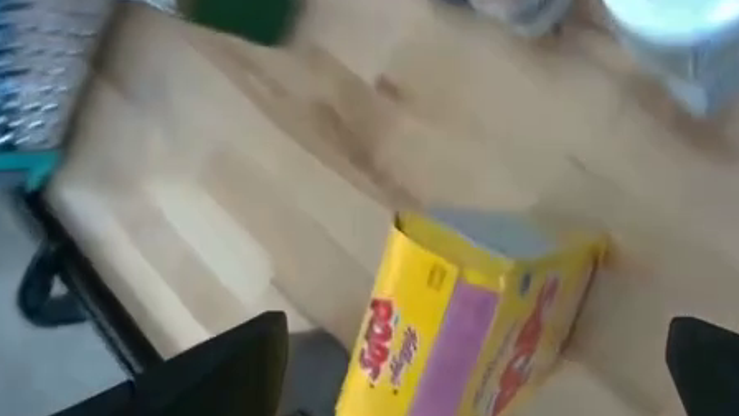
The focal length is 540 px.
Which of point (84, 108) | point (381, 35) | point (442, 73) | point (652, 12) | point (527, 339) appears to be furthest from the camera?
point (84, 108)

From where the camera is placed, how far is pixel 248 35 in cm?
32.3

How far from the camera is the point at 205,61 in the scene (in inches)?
15.53

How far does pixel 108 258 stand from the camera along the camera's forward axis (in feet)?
1.548

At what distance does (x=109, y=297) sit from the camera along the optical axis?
1.529 feet

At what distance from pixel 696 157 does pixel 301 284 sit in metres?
0.237

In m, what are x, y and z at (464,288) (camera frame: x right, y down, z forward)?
(0.026, 0.022, 0.144)

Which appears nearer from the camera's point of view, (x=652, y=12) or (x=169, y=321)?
(x=652, y=12)

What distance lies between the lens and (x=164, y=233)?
0.427 metres

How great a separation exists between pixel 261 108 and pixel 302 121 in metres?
0.037

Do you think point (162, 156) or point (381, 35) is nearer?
point (381, 35)

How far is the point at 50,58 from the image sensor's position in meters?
0.420

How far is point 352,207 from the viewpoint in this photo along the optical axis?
1.056 ft

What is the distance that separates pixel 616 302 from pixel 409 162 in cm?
13.1

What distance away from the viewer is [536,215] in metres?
0.255

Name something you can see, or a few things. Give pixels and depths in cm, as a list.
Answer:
- box [467, 337]: 14.5 cm

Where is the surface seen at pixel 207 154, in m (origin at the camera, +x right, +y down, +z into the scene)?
(-0.113, -0.037, 0.396)

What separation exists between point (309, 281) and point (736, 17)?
0.888 ft
